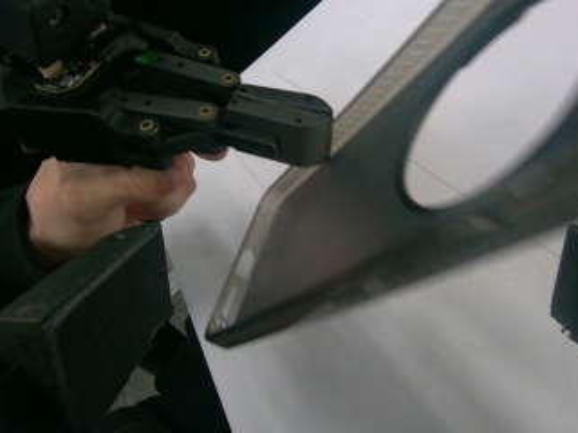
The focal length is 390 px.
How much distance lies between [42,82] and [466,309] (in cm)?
21.4

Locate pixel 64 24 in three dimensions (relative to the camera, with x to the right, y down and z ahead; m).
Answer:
(-0.081, -0.070, 0.149)

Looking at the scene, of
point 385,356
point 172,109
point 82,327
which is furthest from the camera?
point 385,356

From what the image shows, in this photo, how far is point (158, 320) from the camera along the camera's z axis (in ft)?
0.286

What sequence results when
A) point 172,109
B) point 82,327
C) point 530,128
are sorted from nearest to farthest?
point 82,327 → point 172,109 → point 530,128

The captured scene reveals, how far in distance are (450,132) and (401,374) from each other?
164 mm

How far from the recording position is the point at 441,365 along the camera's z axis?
0.623 ft

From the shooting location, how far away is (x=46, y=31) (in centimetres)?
14.4

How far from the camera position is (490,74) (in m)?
0.272

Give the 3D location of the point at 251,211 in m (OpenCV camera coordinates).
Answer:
(-0.031, -0.004, 0.339)

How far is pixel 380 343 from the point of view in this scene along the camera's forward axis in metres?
0.214

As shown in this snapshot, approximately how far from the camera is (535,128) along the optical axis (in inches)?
9.01

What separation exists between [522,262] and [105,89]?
0.686 ft

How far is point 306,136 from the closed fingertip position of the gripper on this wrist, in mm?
55

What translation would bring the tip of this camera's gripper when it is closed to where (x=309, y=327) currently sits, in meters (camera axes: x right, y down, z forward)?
(-0.005, 0.063, 0.135)

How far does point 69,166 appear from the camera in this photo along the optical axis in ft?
0.624

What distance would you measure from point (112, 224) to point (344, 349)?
0.144m

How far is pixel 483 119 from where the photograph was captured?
0.255m

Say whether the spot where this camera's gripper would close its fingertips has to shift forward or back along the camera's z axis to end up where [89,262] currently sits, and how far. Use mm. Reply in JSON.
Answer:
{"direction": "back", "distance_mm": 37}

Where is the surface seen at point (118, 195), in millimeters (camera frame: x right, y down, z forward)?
(-78, -10, 187)

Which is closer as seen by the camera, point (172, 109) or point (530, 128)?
point (172, 109)

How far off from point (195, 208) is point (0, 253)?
0.177 metres

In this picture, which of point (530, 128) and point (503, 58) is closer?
point (530, 128)

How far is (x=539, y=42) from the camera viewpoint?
0.862ft

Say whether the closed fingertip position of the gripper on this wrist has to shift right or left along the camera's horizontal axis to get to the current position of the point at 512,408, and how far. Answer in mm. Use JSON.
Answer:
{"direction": "right", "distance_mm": 80}

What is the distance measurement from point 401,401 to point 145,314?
157 mm

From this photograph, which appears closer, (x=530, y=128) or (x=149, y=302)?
(x=149, y=302)
